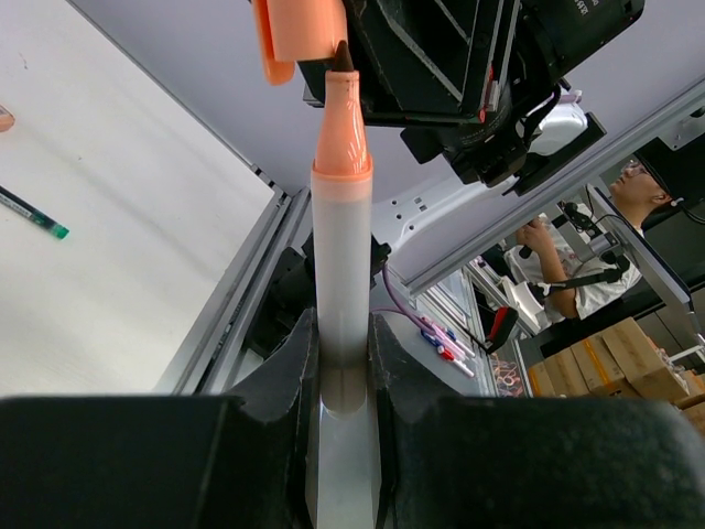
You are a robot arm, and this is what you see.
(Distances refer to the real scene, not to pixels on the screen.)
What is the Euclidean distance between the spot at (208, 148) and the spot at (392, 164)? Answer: 31.1 centimeters
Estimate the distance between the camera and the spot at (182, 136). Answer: 59.5 centimeters
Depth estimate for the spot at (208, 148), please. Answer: 62.9 centimeters
